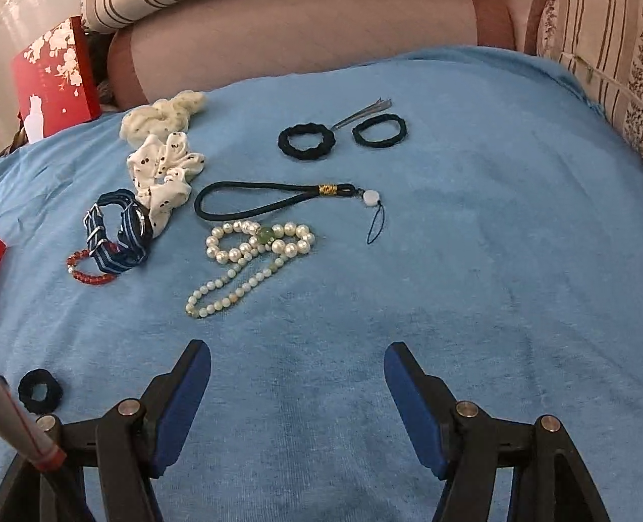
(1) What distance separates the point at 519,264 from the point at 222,411, in mm?
Solution: 206
(2) Looking from the camera, how much further away is the point at 366,299 than the point at 311,445, in mm?
Solution: 46
(3) What's the camera's distance to the point at 375,489, in mm?
Solution: 118
